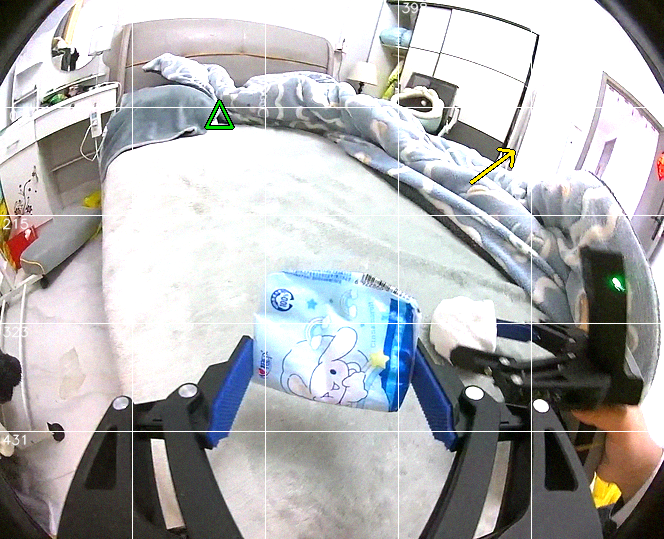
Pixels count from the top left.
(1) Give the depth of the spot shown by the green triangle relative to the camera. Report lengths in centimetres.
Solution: 72.3 cm.
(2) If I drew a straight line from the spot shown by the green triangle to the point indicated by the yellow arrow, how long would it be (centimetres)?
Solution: 212.1 cm.
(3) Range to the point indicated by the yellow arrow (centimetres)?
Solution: 151.8 cm.
